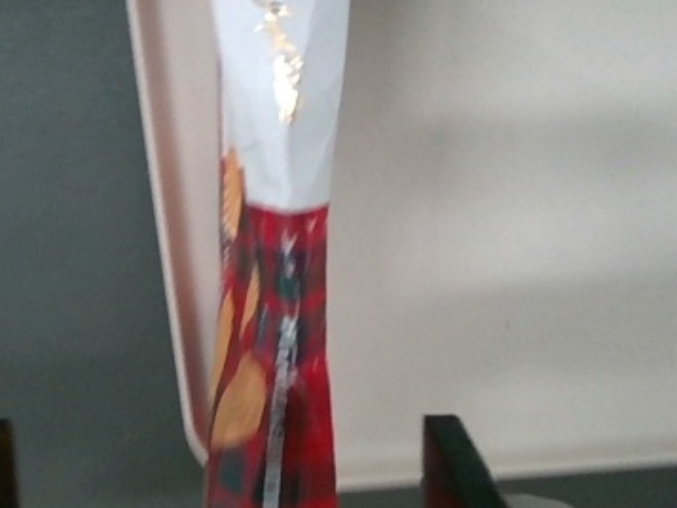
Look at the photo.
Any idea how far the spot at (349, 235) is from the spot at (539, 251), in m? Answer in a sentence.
The actual distance between the spot at (349, 235) and the spot at (539, 251) is close to 0.074 meters.

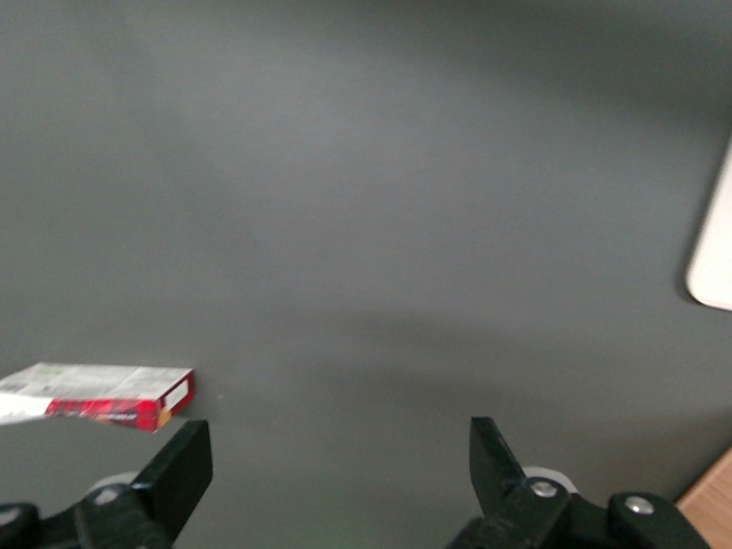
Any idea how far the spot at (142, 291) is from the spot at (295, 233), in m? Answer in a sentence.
The actual distance between the spot at (142, 291) and the spot at (295, 233) is close to 0.219 meters.

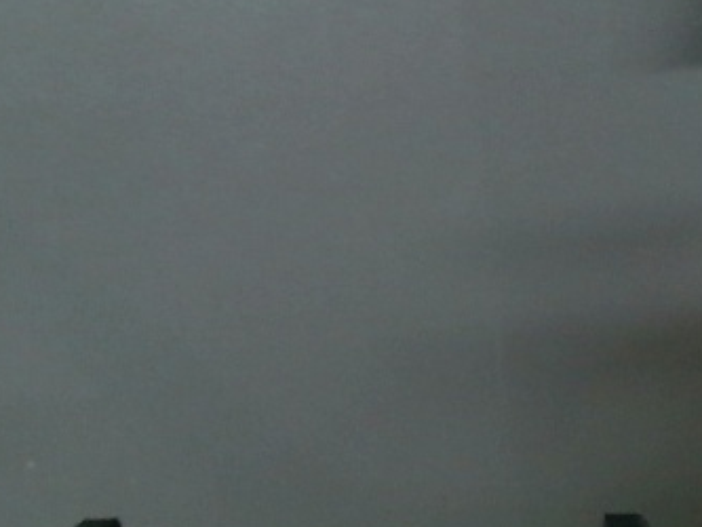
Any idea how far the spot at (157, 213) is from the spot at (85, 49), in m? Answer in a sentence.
The actual distance between the spot at (157, 213) and the spot at (85, 49) is close to 0.122 meters.

